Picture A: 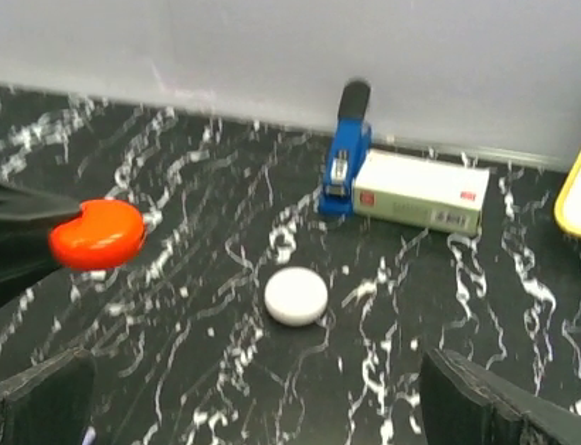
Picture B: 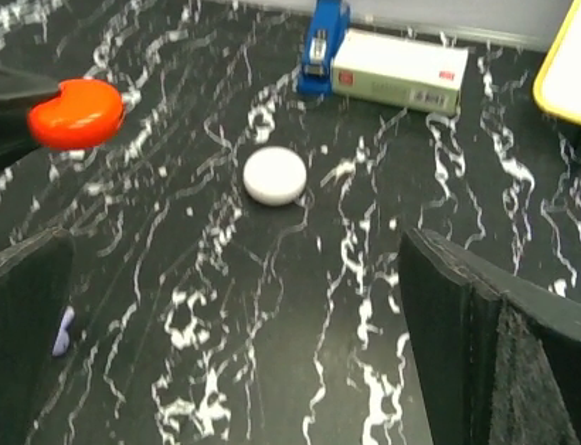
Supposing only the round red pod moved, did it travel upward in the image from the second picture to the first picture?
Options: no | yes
no
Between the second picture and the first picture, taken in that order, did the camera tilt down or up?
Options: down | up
up
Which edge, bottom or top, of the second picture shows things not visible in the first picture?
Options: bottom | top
bottom
